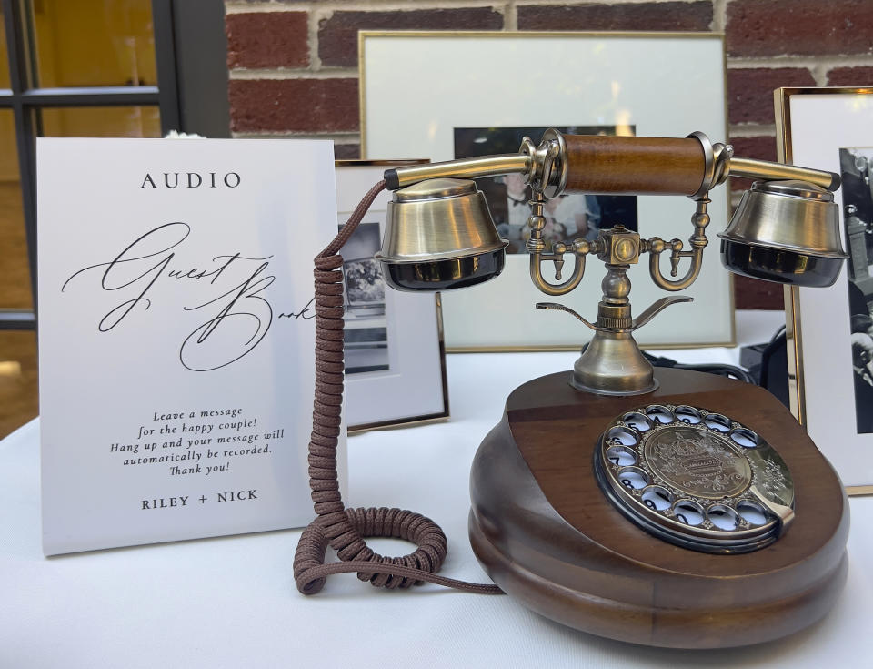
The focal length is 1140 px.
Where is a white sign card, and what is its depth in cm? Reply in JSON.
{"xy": [179, 335], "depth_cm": 69.2}
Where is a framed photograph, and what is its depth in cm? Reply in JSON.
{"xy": [566, 100], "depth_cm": 103.8}
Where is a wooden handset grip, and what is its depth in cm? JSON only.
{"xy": [633, 164], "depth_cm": 65.5}
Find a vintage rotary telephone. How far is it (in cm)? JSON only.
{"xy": [613, 425], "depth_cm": 64.4}
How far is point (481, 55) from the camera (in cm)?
103.2
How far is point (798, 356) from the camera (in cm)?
76.0
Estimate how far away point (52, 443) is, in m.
0.68
